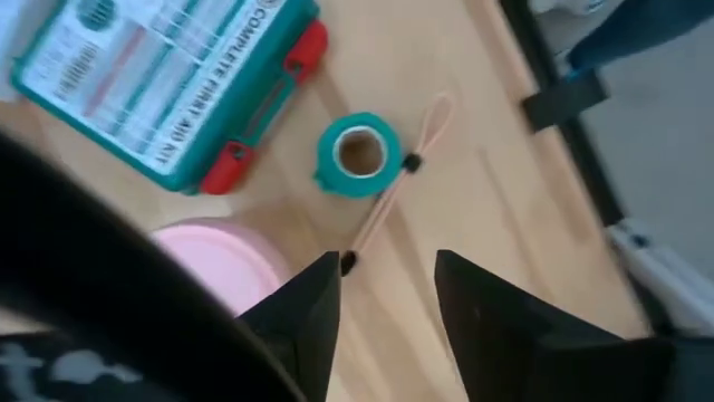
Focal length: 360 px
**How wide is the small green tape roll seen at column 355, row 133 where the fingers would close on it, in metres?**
The small green tape roll seen at column 355, row 133: about 0.047 metres.

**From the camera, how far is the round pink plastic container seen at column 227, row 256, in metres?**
0.170 metres, roughly.

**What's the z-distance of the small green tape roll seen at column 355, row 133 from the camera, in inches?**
Somewhere near 8.3 inches.

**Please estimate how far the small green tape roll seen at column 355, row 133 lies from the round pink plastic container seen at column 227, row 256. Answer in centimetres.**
Looks like 9.8 centimetres.

